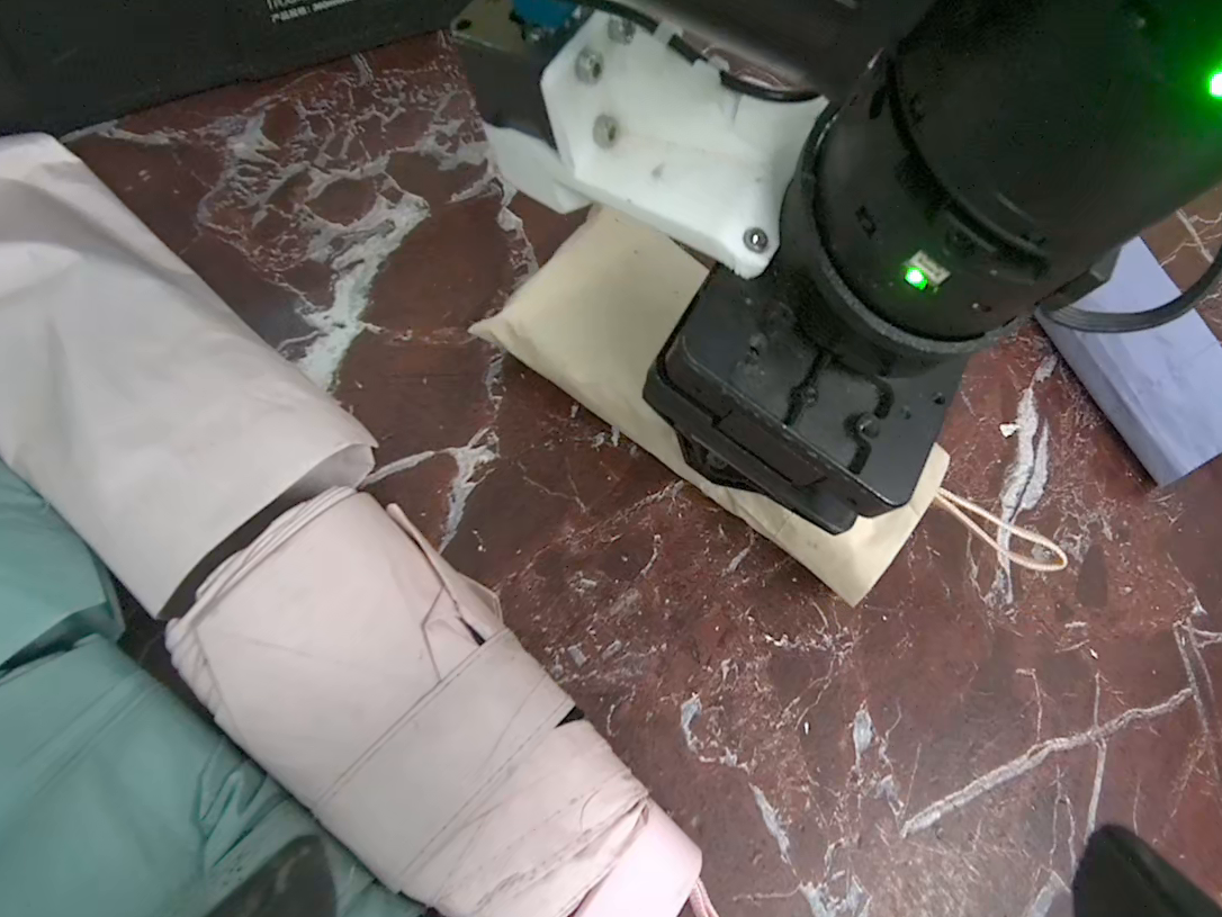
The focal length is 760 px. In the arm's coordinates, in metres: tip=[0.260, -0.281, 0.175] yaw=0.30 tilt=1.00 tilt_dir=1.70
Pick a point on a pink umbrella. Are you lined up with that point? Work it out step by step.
Pink umbrella: at (424, 730)
Where the gripper would land, going straight down: (584, 868)
Offset right in the picture: about -0.046 m
Offset up in the picture: about 0.030 m
Picture right, in the arm's axes = (cos(yaw), sin(yaw)) = (cos(0.30), sin(0.30)) = (0.955, 0.296)
Picture up, in the arm's axes = (-sin(yaw), cos(yaw)) = (-0.296, 0.955)
Move = offset right * picture right + offset up * picture up = -0.046 * (0.955, 0.296) + 0.030 * (-0.296, 0.955) = (-0.053, 0.015) m
Target = tip + move = (0.260, -0.281) + (-0.053, 0.015) = (0.207, -0.266) m
Length of the move = sqrt((-0.053)^2 + 0.015^2) = 0.055 m
Lined up (within 0.02 m)? 0.055 >= 0.02, so no
